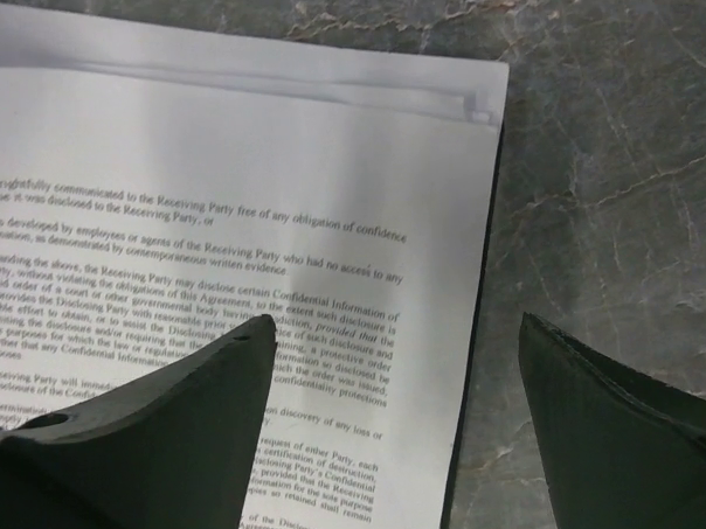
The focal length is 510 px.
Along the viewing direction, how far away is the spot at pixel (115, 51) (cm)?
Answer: Estimated at 16.0 cm.
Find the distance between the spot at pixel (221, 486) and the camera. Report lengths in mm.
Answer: 107 mm, roughly.
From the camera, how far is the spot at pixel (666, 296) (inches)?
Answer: About 6.2 in.
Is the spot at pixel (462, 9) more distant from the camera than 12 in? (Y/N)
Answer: N.
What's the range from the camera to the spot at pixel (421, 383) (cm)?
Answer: Roughly 17.5 cm.
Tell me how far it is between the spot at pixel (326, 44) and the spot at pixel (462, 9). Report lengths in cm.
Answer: Best guess: 4.1 cm.
